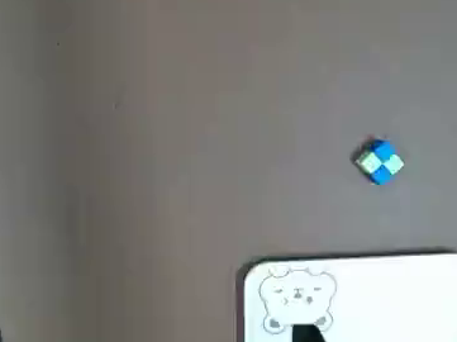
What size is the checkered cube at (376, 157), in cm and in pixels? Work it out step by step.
Physical size ≈ 4.9 cm
Edges: (365, 146), (394, 175)
Apparent size = √((394 - 365)² + (175 - 146)²) = 41 px
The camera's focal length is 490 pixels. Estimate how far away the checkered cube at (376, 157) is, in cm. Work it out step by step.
Distance = focal length × physical size / apparent size = 490 × 4.9 / 41 = 58.6 cm
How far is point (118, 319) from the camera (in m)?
0.634
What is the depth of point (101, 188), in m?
0.614
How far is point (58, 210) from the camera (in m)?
0.615
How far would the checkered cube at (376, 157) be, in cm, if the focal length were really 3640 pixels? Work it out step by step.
Distance = focal length × physical size / apparent size = 3640 × 4.9 / 41 = 435.0 cm
